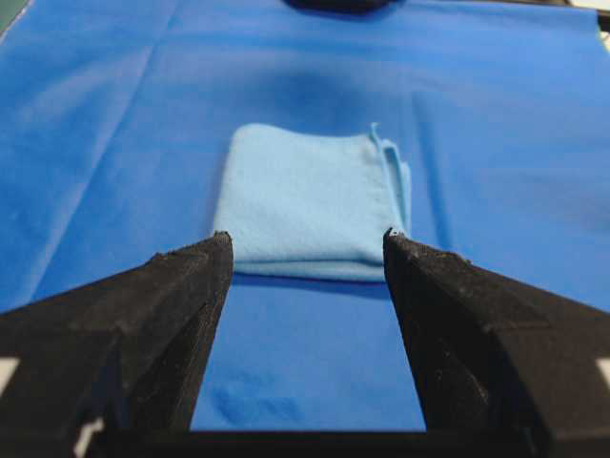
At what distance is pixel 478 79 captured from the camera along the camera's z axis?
641mm

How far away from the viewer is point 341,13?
0.73m

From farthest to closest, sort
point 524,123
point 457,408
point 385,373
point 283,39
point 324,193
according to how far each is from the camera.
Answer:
point 283,39, point 524,123, point 324,193, point 385,373, point 457,408

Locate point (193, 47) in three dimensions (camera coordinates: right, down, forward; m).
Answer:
(-0.109, -0.193, 0.658)

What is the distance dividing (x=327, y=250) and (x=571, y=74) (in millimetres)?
406

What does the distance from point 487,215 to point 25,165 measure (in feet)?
1.25

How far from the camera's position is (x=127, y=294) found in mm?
97

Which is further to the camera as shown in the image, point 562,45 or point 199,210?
point 562,45

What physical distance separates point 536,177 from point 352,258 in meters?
0.21

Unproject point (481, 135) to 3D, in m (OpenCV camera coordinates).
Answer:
(0.176, -0.084, 0.568)

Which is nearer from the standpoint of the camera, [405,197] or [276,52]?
[405,197]

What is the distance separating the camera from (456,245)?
464 mm

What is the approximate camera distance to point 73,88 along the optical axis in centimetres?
58.7

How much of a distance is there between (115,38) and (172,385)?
614 millimetres

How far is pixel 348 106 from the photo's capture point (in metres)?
0.59

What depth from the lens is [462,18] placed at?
740 millimetres

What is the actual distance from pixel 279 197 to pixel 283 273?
0.06 meters

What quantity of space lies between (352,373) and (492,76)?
1.332 feet

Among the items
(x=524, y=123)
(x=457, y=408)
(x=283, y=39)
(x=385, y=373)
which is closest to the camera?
(x=457, y=408)

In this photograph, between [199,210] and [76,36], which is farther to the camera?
[76,36]

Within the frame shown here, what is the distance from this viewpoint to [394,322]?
1.350ft

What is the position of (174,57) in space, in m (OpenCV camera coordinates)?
(-0.126, -0.176, 0.639)

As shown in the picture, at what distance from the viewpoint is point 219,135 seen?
54.6 centimetres
